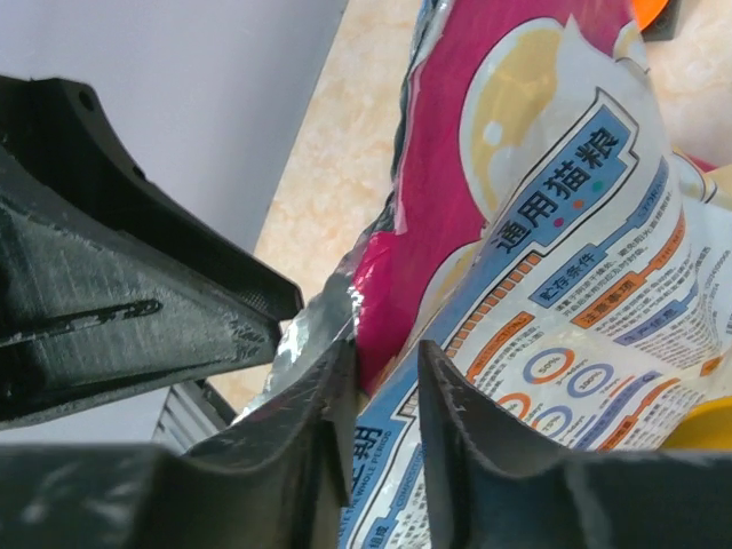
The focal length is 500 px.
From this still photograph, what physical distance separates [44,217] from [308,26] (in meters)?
0.580

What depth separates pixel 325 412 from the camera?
9.7cm

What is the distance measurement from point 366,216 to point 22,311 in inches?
16.01

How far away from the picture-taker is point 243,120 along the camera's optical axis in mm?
628

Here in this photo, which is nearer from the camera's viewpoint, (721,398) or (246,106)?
(721,398)

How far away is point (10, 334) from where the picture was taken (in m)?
0.142

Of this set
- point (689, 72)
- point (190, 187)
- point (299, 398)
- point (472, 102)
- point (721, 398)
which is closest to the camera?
point (299, 398)

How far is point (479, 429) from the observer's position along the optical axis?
8.0cm

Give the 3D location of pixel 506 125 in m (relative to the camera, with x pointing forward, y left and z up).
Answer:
(0.131, -0.038, 0.040)

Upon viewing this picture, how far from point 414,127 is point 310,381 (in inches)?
2.50

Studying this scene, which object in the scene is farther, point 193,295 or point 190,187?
point 190,187

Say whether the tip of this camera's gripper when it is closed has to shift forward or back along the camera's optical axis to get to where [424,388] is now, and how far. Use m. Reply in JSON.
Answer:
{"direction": "back", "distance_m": 0.025}

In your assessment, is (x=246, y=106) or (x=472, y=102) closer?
(x=472, y=102)

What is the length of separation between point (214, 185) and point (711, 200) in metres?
0.554

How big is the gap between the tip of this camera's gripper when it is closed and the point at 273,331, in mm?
34

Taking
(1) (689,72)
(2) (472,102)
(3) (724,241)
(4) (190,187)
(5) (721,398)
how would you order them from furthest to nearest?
(4) (190,187) > (1) (689,72) > (5) (721,398) > (3) (724,241) > (2) (472,102)

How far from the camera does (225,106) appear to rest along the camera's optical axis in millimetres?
606

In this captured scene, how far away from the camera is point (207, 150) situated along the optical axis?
614mm

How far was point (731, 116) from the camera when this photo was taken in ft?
1.079

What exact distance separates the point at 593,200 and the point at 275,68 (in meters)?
0.552

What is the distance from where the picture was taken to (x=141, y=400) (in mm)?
715

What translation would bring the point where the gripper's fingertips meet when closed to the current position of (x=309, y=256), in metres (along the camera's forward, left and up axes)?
(0.432, 0.071, 0.042)

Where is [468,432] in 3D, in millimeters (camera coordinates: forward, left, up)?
(78, -17, -25)

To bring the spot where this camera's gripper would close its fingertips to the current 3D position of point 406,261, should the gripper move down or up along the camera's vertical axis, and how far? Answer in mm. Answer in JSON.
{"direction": "up", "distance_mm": 25}

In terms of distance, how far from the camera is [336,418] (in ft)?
0.370

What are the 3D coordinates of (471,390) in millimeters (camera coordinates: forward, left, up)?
(99, -21, -23)
